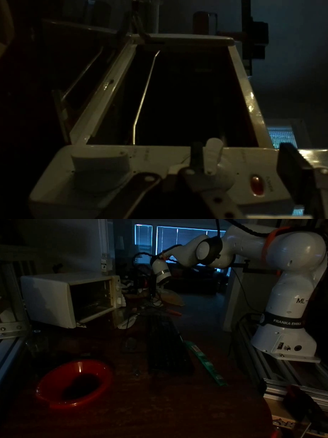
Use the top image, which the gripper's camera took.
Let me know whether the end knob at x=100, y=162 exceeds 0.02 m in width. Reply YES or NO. YES.
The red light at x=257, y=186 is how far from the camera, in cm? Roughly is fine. About 18 cm from the camera.
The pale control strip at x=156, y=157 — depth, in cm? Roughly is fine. Estimated at 20 cm.
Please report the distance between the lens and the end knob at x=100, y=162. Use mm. The camera is 177 mm from the end knob at x=100, y=162.
